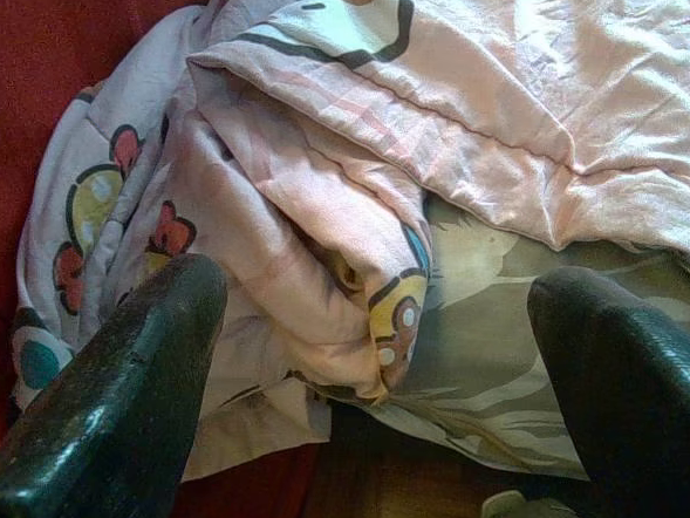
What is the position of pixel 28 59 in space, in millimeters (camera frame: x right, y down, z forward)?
(-198, -125, 290)

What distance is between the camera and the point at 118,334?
0.068 meters

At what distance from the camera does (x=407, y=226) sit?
26.0 centimetres

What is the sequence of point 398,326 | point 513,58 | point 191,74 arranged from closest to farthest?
point 398,326, point 191,74, point 513,58

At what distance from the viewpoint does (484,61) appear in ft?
0.969

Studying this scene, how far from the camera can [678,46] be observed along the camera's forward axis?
0.278 m

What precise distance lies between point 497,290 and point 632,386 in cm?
22.1

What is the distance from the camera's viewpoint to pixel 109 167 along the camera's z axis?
30.9 cm

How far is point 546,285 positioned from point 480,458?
1.179ft

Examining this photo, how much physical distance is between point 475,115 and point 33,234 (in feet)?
0.932

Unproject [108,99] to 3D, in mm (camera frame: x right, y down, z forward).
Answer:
(-170, -115, 333)

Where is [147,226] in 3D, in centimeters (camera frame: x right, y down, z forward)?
(-12.4, -2.0, 29.2)

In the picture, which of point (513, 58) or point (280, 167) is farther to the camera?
point (513, 58)

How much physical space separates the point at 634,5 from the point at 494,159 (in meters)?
0.142

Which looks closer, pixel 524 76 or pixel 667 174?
pixel 667 174

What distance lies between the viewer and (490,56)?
296mm

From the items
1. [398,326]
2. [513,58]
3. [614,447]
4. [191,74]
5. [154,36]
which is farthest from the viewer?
[154,36]

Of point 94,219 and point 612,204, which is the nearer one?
point 612,204

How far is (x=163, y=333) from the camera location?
0.228 ft

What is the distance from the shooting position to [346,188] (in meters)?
0.265

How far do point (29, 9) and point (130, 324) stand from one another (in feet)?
1.026

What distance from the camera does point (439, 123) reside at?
0.294 metres

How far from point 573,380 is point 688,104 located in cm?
25.4
